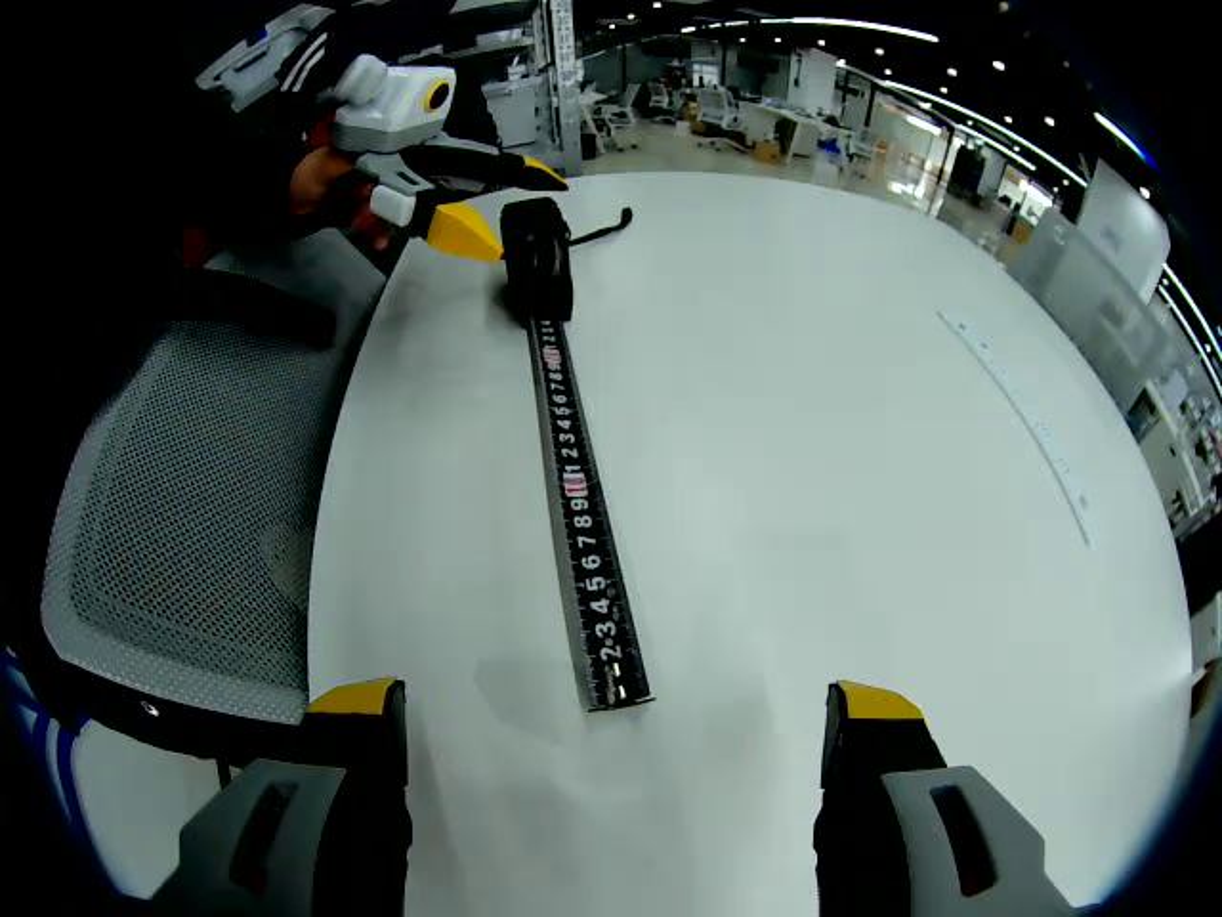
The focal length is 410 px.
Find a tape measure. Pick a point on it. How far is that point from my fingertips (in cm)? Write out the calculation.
Where the fingertips would meet: at (627, 669), depth ~ 12.5 cm
Tape measure: at (608, 660), depth ~ 14.9 cm
Ahead = object depth - fingertip depth = 14.9 - 12.5 = 2.4 cm
Right of the fingertips ~ -0.7 cm
Down from the fingertips ~ 0.7 cm
Straight-line distance = sqrt(ahead**2 + right**2 + down**2) = sqrt(2.4**2 + (-0.7)**2 + 0.7**2) = 2.6 cm
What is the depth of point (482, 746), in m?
0.139
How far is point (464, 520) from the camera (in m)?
0.197
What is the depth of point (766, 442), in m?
0.210
